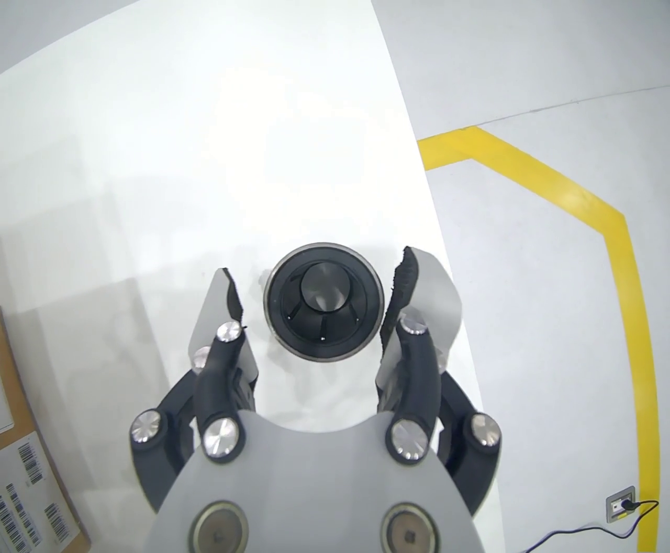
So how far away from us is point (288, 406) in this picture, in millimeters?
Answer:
174 millimeters
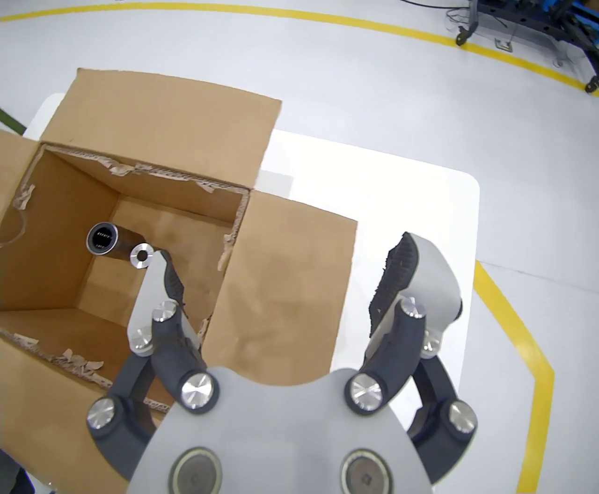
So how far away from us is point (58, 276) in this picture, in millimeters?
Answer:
334 millimeters
